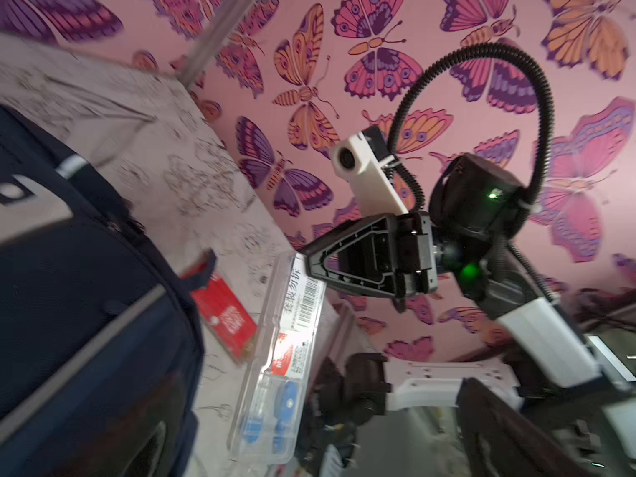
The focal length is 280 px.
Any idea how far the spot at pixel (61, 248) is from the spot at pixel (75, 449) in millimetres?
152 mm.

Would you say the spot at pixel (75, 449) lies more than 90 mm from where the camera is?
Yes.

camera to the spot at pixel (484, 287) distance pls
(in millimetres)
277 mm.

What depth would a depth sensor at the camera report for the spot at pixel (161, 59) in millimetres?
648 mm.

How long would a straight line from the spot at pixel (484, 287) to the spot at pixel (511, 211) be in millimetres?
73 mm.

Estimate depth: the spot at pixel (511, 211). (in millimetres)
253 mm.

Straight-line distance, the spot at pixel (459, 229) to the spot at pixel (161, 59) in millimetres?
735 mm.

